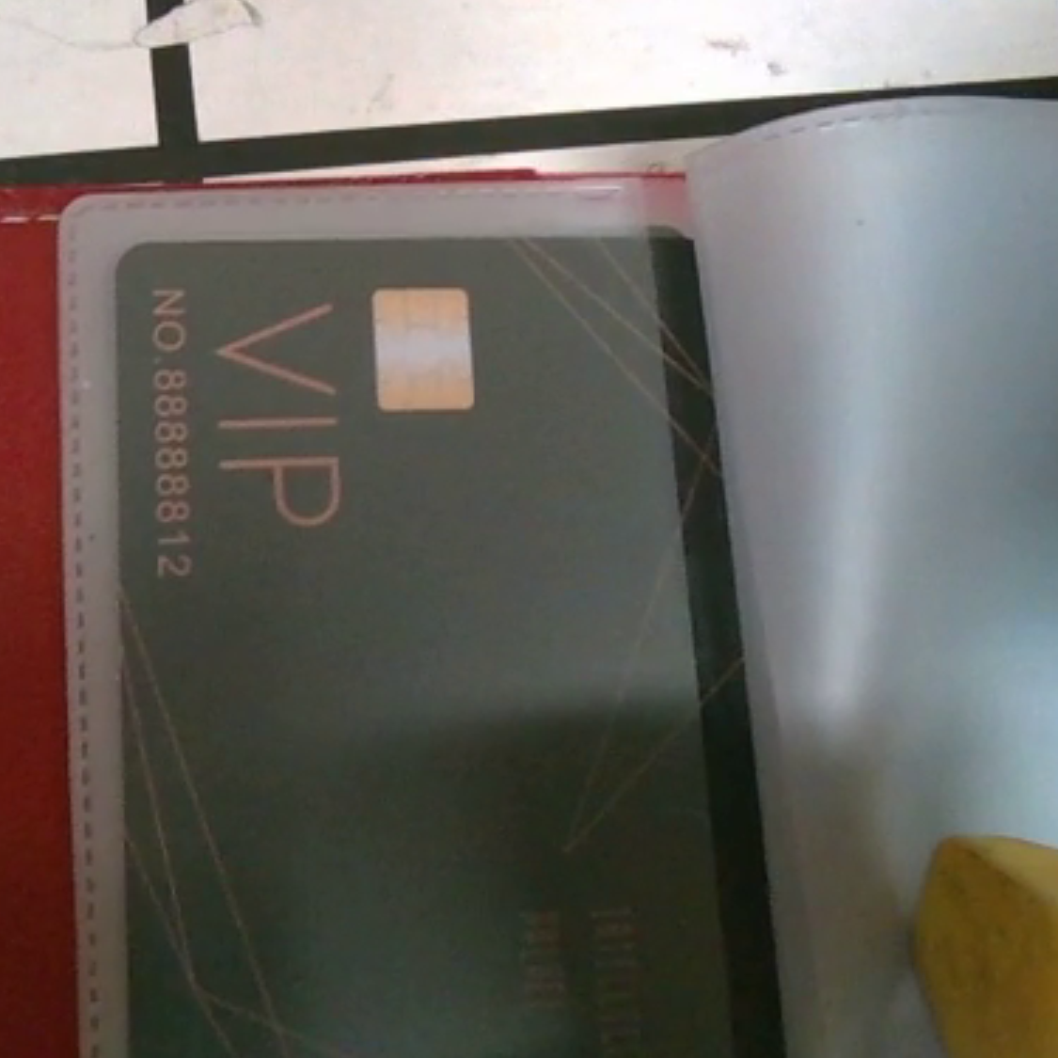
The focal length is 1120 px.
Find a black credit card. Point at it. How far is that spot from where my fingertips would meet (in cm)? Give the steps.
Where the fingertips would meet: at (395, 889), depth ≈ 9.4 cm
Black credit card: at (430, 667), depth ≈ 9.4 cm
Forward = object depth - fingertip depth = 9.4 - 9.4 = 0.0 cm
Right of the fingertips ≈ 0.3 cm
Down from the fingertips ≈ -1.9 cm
Total distance = √(forward² + right² + down²) = √(0.0² + 0.3² + (-1.9)²) = 1.9 cm
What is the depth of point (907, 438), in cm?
9.4
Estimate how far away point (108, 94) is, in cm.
11.2
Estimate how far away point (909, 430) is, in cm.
9.4
